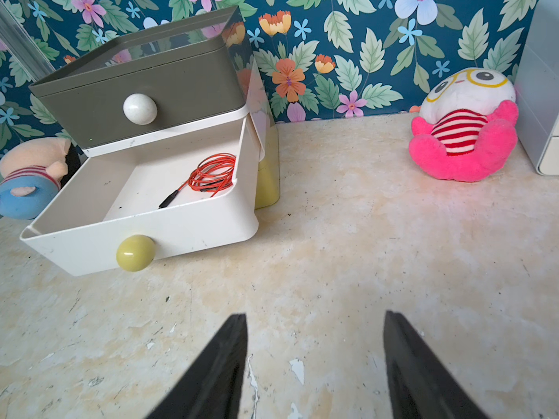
If the goal is to get the yellow knob at <136, 249> nearer the photo's vertical midline, should I tap its right or left side?
1) right
2) left
=> 2
Suppose the planner mirrors the frame horizontally. Which side, left or right, holds the striped shirt at <456, 130>?
1) right
2) left
=> 2
